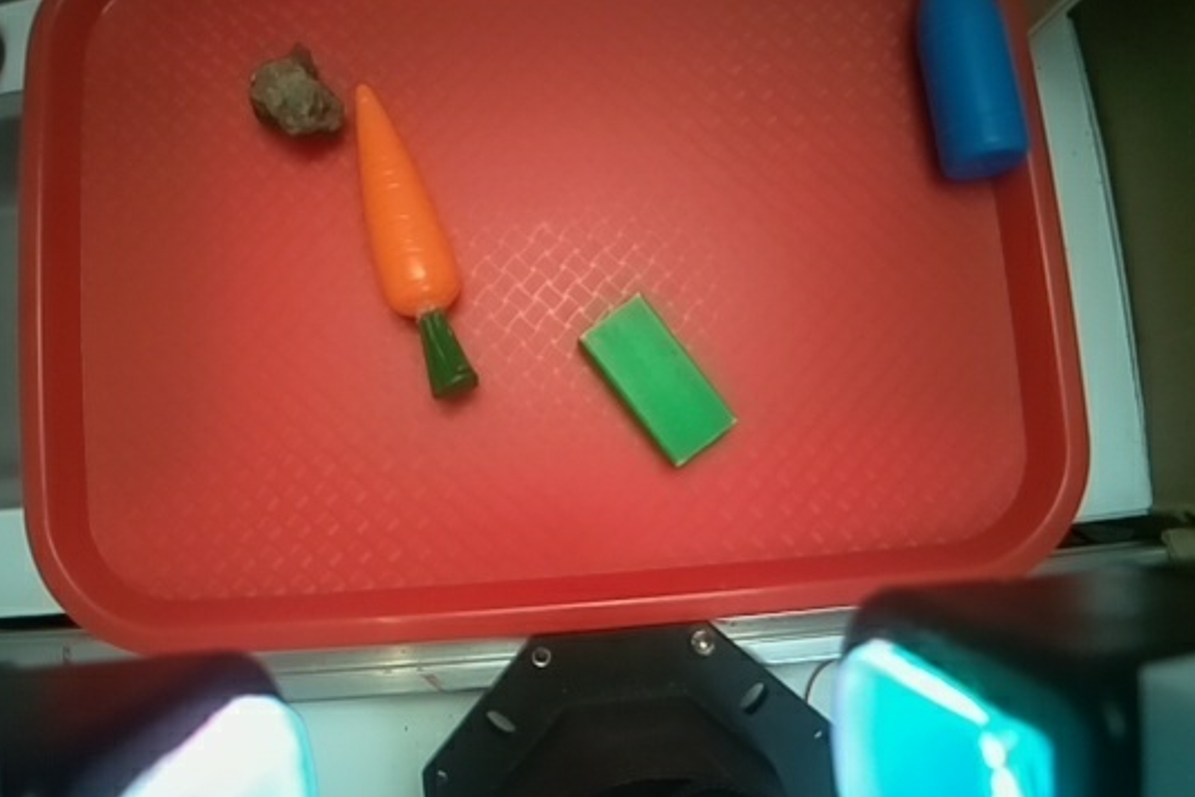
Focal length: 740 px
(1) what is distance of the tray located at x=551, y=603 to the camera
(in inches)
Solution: 10.6
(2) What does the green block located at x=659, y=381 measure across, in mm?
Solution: 32
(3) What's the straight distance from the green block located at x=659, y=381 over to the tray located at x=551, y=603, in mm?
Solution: 92
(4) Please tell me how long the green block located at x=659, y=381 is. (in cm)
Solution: 6.3
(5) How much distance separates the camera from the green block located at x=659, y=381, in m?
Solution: 0.280
